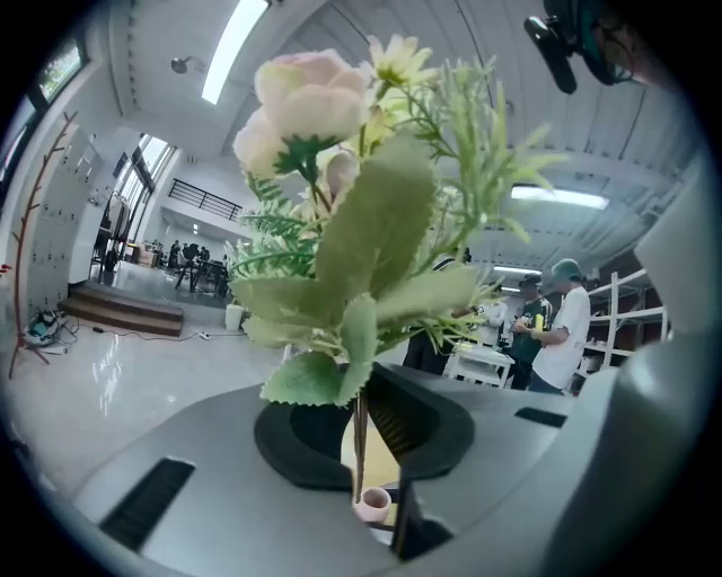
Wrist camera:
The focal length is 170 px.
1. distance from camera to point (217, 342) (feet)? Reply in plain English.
Looks like 5.9 feet.
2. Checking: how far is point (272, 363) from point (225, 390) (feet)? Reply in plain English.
Around 2.5 feet, point to point.
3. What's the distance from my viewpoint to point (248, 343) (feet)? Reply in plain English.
The camera is 7.0 feet from point (248, 343).
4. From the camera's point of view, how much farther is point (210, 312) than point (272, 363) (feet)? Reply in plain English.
Approximately 1.4 feet.
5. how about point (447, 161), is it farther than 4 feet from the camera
yes
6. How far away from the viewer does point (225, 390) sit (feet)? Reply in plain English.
Somewhere near 3.6 feet.
